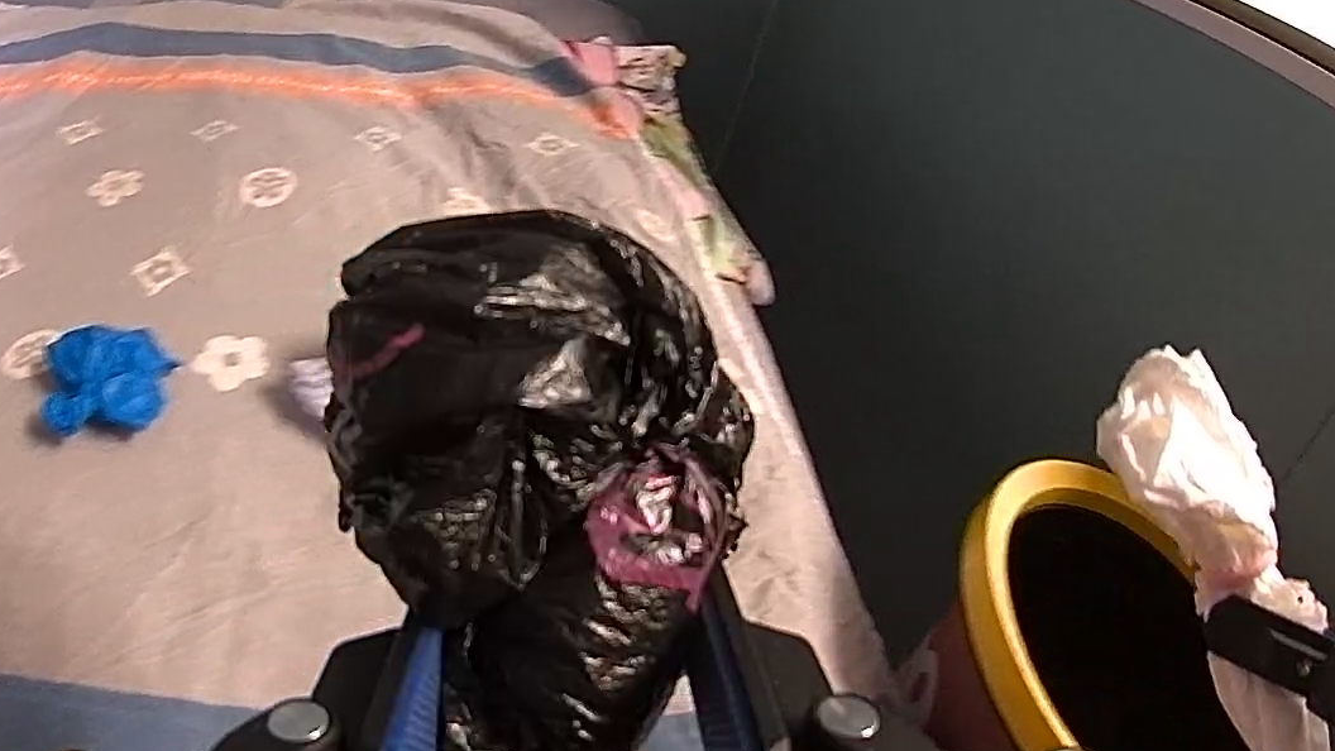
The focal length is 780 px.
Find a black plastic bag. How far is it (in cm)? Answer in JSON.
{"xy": [536, 420], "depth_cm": 8.8}
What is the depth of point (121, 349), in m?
0.379
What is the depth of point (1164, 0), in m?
0.528
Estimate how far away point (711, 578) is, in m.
0.102
